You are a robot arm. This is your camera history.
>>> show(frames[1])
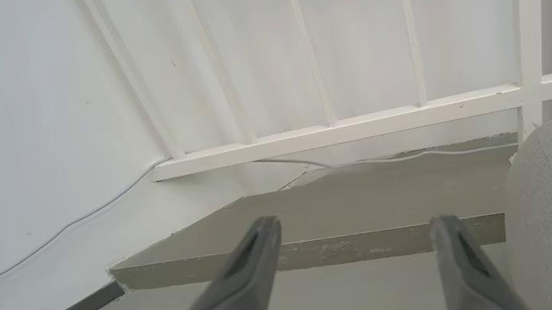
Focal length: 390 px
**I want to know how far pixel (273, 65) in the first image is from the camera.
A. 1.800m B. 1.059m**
B.

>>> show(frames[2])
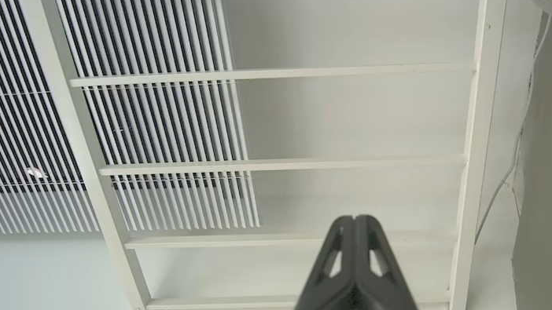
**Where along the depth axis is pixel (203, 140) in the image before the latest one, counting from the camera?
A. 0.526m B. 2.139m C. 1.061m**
C.

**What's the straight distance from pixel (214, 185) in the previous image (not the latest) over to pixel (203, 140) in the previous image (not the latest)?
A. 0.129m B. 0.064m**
A.

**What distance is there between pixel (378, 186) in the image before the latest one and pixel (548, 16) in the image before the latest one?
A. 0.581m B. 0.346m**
A.

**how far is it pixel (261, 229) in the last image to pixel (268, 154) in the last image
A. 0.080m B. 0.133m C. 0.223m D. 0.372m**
C.

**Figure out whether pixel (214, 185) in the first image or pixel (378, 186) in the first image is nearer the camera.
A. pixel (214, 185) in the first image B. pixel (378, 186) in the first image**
B.

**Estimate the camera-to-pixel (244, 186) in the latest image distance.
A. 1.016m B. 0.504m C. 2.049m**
A.

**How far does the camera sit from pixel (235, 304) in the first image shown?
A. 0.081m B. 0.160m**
A.

